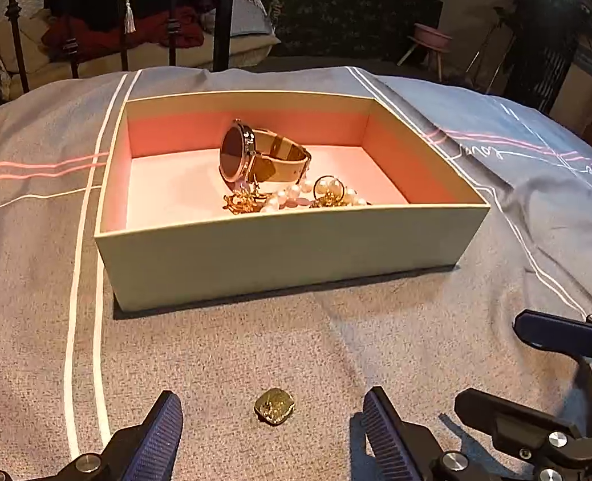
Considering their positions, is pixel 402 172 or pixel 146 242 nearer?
pixel 146 242

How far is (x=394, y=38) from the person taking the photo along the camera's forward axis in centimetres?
250.0

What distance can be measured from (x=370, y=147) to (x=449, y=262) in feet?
0.425

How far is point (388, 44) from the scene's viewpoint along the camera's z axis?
8.232ft

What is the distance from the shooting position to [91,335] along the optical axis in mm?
130

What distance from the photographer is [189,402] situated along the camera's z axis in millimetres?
118

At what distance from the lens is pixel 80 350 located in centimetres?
12.3

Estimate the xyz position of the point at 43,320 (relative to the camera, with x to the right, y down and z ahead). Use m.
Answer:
(-0.117, 0.032, 0.128)

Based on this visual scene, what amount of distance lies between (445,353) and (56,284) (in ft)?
0.645

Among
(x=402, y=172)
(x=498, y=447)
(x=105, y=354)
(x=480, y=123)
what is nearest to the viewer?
(x=498, y=447)

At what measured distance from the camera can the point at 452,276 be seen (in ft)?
0.645

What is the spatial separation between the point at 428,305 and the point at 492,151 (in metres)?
0.266

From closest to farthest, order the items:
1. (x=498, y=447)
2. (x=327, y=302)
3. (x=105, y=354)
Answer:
(x=498, y=447)
(x=105, y=354)
(x=327, y=302)

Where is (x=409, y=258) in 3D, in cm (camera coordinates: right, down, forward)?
(6.2, 0.8, 18.5)

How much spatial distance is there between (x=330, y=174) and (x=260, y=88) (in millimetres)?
174

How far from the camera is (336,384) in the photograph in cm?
13.3

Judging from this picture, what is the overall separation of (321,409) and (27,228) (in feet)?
0.650

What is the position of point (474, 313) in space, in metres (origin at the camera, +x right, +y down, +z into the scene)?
(0.100, 0.037, 0.174)

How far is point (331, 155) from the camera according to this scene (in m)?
0.279

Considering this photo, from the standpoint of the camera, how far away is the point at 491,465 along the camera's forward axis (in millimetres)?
110

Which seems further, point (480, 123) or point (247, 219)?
point (480, 123)

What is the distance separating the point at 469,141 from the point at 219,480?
1.285 ft

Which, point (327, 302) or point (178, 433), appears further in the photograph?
point (327, 302)
